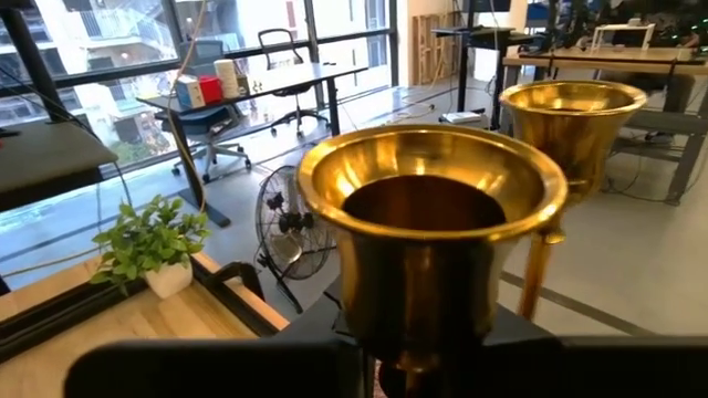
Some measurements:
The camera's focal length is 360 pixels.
Input: I'd like the distance from the camera to the surface at (124,143).
Output: 3.23 m
Input: What's the distance from my viewpoint to the surface at (221,284)?
Output: 0.59 m
Input: Which is closer: the surface at (507,325), the surface at (215,21)?
Output: the surface at (507,325)
Input: What is the depth value of the surface at (82,232)?
Output: 2.40 m
Input: I'd like to know the distance between the surface at (82,232) and the surface at (662,81).
Output: 3.91 m
Input: Nearer to camera: the surface at (662,81), or the surface at (226,21)?
Output: the surface at (662,81)
Input: distance the surface at (124,143) and the surface at (226,21)
Output: 1.52 m
